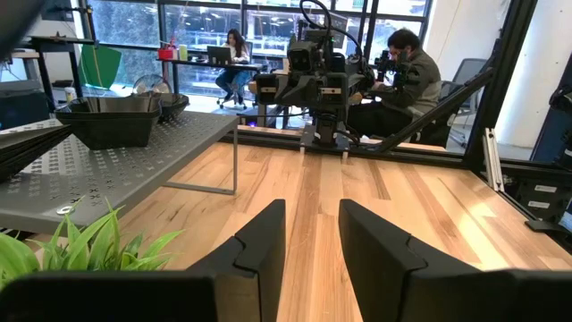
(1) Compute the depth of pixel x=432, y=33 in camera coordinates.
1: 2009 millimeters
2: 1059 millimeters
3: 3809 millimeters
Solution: 3
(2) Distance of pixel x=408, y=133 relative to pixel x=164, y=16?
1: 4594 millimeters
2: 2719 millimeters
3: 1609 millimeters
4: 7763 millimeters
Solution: 1
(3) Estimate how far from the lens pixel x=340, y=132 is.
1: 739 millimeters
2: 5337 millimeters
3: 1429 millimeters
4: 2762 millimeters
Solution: 1
